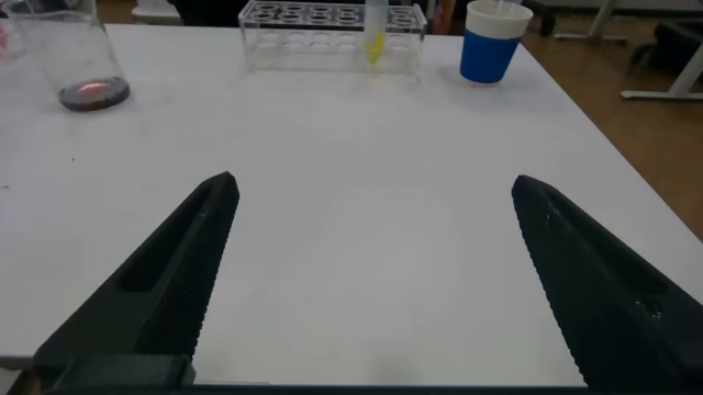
Query: In this picture, how far from the camera is pixel (x=369, y=335)?
[A] 23 centimetres
[B] 47 centimetres
Result: A
Query: In this picture, how far from the camera is pixel (x=261, y=293)?
[A] 40 centimetres
[B] 25 centimetres
Result: B
Query: In this picture, how far from the camera is pixel (x=670, y=195)?
[A] 89 centimetres
[B] 143 centimetres
Result: B
Query: In this picture, how far from the camera is pixel (x=209, y=169)?
[A] 50 centimetres
[B] 24 centimetres
[C] 34 centimetres
Result: C
Query: In this picture, how far from the camera is pixel (x=175, y=70)?
[A] 31 centimetres
[B] 49 centimetres
Result: B
